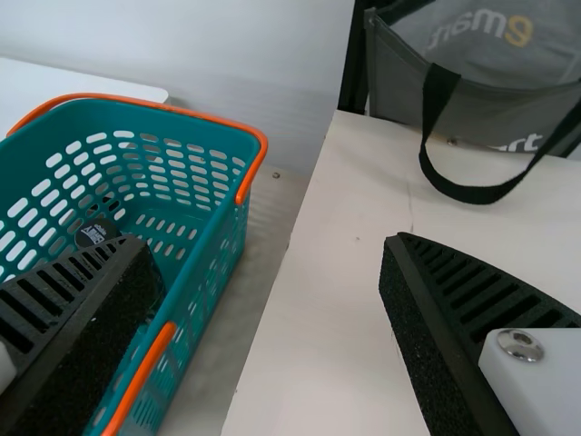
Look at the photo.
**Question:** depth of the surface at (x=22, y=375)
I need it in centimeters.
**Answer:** Approximately 6.5 cm.

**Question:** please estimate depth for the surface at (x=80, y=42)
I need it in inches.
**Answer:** Approximately 30.1 in.

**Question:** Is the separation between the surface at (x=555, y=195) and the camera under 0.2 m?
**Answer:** No.

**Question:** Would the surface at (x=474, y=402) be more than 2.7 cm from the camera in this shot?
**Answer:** Yes.

